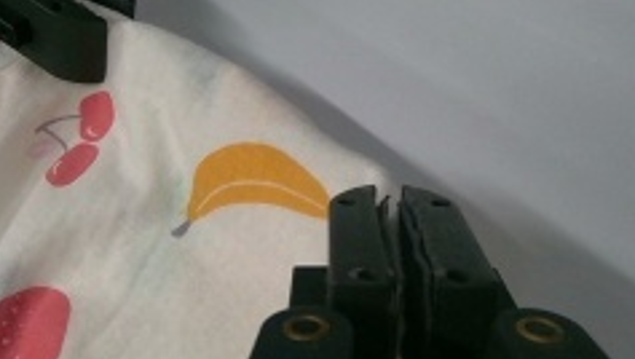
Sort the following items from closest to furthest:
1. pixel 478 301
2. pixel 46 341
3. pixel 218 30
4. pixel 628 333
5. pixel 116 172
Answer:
pixel 478 301
pixel 628 333
pixel 46 341
pixel 116 172
pixel 218 30

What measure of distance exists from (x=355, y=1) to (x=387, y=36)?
1.7 centimetres

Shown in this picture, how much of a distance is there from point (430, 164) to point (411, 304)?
0.054 m

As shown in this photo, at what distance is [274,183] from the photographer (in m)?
0.119

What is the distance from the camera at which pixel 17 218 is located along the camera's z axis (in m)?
0.159

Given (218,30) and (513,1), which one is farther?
(218,30)

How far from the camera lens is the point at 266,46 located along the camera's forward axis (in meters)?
0.168

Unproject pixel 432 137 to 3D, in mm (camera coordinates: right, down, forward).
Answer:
(26, -9, 131)

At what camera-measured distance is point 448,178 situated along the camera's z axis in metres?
0.125

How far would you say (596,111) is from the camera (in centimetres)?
11.7

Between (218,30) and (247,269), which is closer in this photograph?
(247,269)

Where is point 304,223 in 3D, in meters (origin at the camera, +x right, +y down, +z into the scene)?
(-0.002, 0.009, 0.112)

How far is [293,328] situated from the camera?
7.0 cm

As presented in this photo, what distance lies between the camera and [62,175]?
0.161 m

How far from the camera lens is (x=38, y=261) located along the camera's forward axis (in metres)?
0.146

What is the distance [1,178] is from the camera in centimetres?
16.3

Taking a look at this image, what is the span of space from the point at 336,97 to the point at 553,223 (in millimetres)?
63

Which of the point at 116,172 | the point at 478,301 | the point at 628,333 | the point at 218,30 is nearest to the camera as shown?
the point at 478,301

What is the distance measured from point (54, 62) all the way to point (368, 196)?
108 mm

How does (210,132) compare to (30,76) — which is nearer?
(210,132)

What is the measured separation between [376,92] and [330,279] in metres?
0.076

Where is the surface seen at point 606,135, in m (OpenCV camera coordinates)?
(0.057, -0.009, 0.114)

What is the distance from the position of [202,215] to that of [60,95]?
7.2cm
